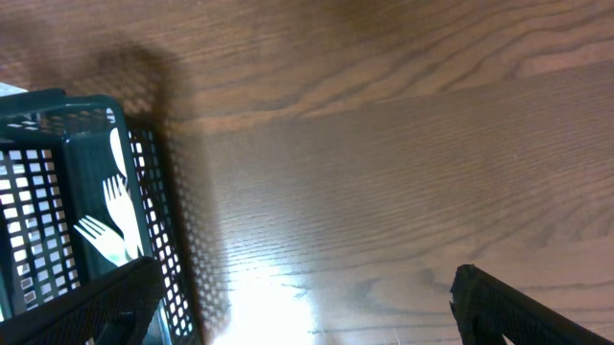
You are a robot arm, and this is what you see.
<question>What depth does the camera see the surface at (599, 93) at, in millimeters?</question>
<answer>Close to 312 millimeters.</answer>
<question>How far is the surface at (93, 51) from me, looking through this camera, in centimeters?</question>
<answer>That's 31.7 centimeters.</answer>
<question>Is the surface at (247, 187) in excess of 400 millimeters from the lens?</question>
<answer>no</answer>
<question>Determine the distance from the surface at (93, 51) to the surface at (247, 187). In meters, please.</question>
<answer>Looks like 0.211 meters.</answer>
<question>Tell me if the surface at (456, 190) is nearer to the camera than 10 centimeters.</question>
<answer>no</answer>
